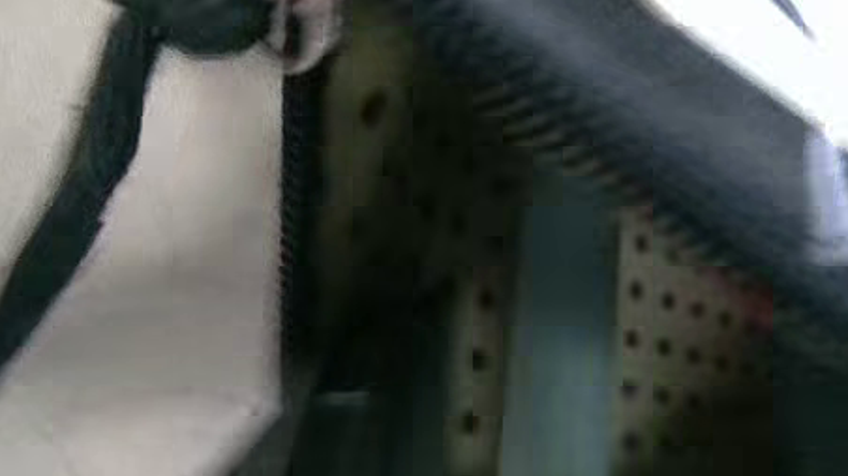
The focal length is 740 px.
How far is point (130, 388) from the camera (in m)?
0.103
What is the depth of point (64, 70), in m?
0.091
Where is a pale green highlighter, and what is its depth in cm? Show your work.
Pixel: (550, 443)
Edge pixels: (504, 420), (612, 426)
Span in pixels = sqrt((612 - 504)^2 + (426 - 420)^2) = 108 px
Actual span: about 1.5 cm
Depth = focal length * actual span / span in pixels = 740 * 1.5 / 108 = 10.3 cm
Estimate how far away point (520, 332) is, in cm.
10.1
